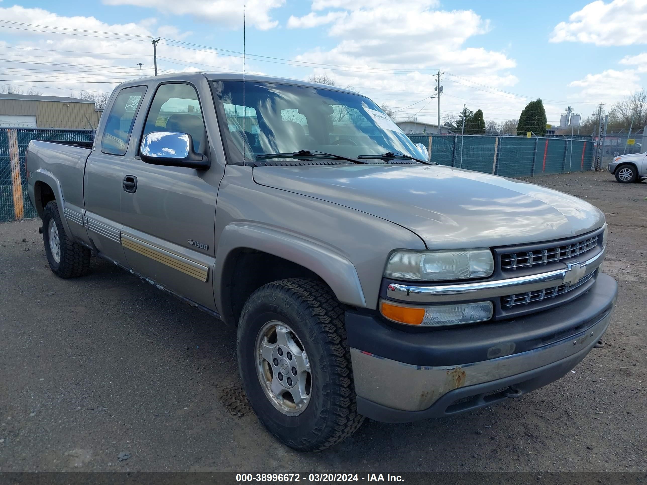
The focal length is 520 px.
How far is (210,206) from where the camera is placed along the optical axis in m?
3.00

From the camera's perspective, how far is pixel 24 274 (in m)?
5.70

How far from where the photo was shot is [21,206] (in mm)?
9047

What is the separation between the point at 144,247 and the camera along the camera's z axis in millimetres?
3629

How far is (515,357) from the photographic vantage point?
2184 mm

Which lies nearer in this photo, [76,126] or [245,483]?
[245,483]

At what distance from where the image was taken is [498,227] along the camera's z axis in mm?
2248

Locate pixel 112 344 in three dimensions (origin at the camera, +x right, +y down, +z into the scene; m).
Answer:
(-1.57, 0.76, 3.92)

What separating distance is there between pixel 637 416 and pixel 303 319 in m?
2.16

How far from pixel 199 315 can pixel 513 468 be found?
286cm

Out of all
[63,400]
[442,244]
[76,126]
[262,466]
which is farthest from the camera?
[76,126]

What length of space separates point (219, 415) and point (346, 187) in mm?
1512

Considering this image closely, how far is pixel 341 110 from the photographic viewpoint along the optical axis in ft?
12.2

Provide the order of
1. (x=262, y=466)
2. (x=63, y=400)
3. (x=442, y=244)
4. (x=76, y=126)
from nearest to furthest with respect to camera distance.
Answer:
(x=442, y=244) < (x=262, y=466) < (x=63, y=400) < (x=76, y=126)

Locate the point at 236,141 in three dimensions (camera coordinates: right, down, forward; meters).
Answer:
(-0.51, -0.59, 3.09)

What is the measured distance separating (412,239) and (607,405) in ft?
6.67

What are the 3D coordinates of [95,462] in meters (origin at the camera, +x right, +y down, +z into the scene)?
(-1.11, 1.07, 2.55)

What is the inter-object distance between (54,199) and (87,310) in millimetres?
1614

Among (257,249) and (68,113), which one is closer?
(257,249)

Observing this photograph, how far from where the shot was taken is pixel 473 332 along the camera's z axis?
2.15m

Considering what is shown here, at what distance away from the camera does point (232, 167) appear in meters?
2.95

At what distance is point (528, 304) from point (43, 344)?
340 cm

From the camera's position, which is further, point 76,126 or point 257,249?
point 76,126
